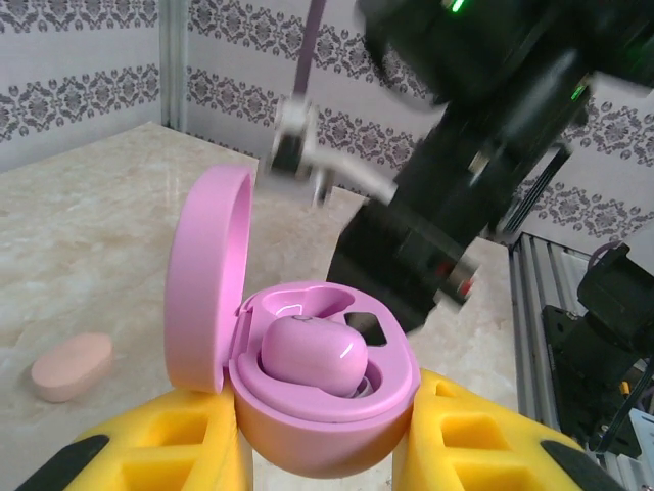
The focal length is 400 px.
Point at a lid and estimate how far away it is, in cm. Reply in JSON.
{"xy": [205, 280], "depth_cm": 5.9}
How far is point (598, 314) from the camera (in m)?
0.397
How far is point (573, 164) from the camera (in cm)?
63.8
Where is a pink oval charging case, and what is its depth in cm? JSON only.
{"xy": [317, 434], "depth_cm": 6.7}
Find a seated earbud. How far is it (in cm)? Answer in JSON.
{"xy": [314, 352], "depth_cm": 7.4}
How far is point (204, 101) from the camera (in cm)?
81.6
